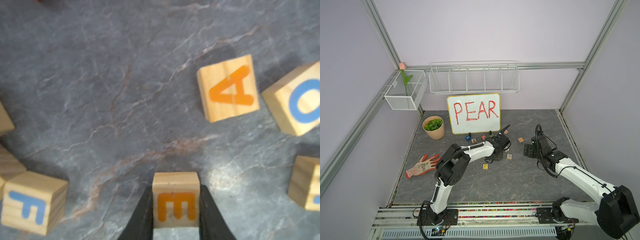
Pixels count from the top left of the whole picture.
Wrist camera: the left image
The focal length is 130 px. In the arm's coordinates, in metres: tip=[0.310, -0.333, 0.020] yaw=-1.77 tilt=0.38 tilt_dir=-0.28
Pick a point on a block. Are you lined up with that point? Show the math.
Block: at (228, 88)
Where the gripper would land: (171, 194)
Offset right in the image ≈ 0.032 m
Offset up in the image ≈ 0.067 m
Image right, in the arm's axes = (cos(yaw), sin(yaw)) = (cos(-1.77), sin(-1.77)) = (-0.198, -0.980)
Image up, in the arm's axes = (-sin(yaw), cos(yaw)) = (0.980, -0.198)
Move = offset right · image right + offset up · image up = 0.032 · (-0.198, -0.980) + 0.067 · (0.980, -0.198) = (0.059, -0.045) m
New position = tip + move = (0.310, -0.333) + (0.059, -0.045) = (0.369, -0.378) m
Length of the move = √(0.059² + (-0.045)²) = 0.074 m
Lined up (within 0.02 m)? 0.074 ≥ 0.02, so no
